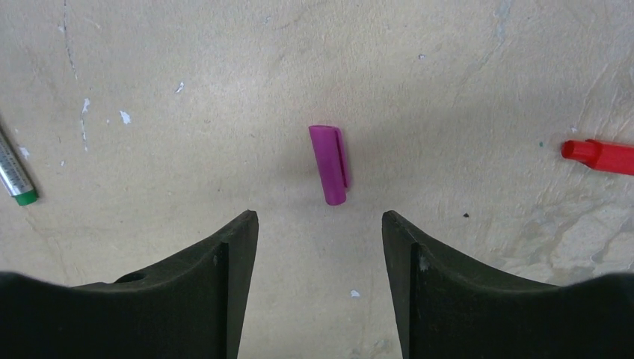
Working right-to-left across the frame, which of the red cap @ 598,156 and the loose magenta cap @ 330,164 gets handled last, the loose magenta cap @ 330,164 or the red cap @ 598,156?
A: the loose magenta cap
B: the red cap
A
If the wrist camera rolled 180 degrees about its lens axis, on which side of the red cap @ 598,156 would the loose magenta cap @ 330,164 appear, right or left?
A: left
B: right
B
